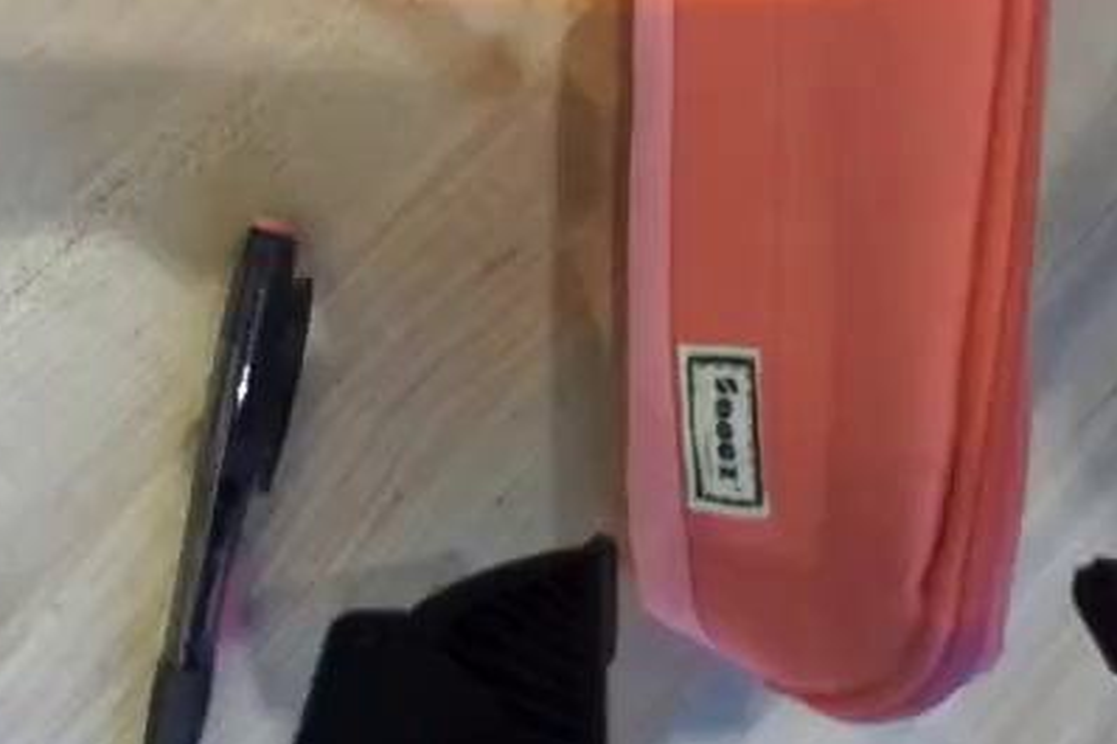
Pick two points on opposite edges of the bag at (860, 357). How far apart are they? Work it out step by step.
True size ≈ 8.3 cm
Edge pixels: (627, 354), (1028, 360)
Size in pixels = √((1028 − 627)² + (360 − 354)²) = 401 px
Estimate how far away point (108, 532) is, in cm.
21.6
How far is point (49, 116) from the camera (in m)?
0.200
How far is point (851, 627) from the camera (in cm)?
19.4
